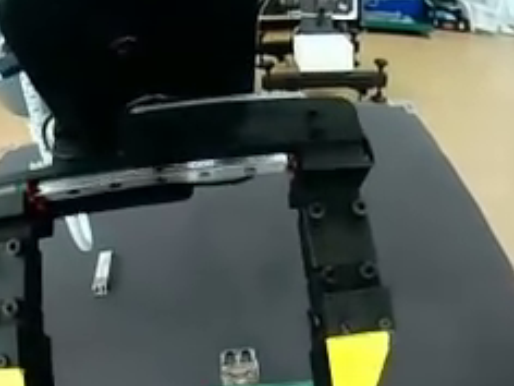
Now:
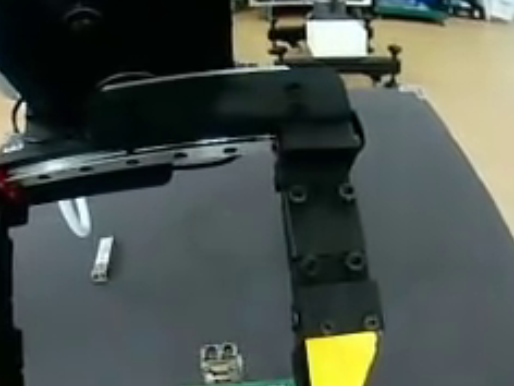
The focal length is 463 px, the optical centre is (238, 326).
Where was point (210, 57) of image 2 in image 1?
[231, 82]
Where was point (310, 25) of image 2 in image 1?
[297, 39]
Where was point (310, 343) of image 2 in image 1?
[331, 342]
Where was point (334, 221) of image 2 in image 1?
[348, 234]
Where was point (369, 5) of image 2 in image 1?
[355, 19]
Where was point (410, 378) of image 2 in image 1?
[407, 384]
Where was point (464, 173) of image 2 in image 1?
[454, 185]
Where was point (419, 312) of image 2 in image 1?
[413, 321]
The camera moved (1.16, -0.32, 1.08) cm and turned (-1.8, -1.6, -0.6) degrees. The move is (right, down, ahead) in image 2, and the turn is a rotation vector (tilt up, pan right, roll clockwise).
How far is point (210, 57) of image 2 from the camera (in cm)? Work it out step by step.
In image 1: (231, 82)
Lens distortion: too large to triangulate
Estimated depth: about 11.8 cm
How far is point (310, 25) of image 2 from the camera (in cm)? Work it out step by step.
In image 1: (297, 39)
Lens distortion: too large to triangulate
Estimated depth: about 198.1 cm
